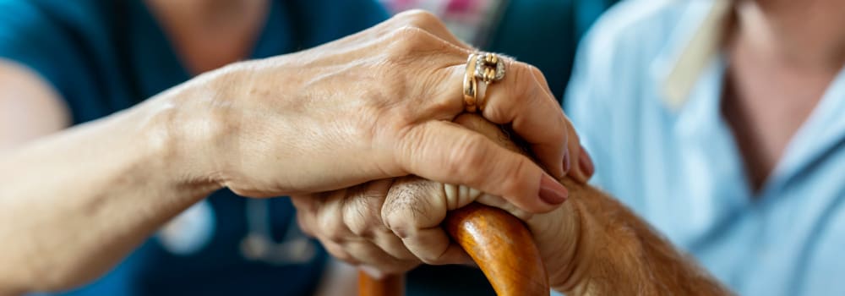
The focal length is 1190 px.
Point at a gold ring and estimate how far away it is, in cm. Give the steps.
Position in the image: (471, 84)
Endpoints: (470, 112), (471, 53)
Size in pixels = √((471 - 470)² + (112 - 53)²) = 59 px
Actual size ≈ 2.0 cm
Distance = focal length × actual size / size in pixels = 1190 × 2.0 / 59 = 40.3 cm
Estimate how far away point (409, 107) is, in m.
0.405
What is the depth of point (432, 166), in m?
0.396
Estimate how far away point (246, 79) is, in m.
0.439
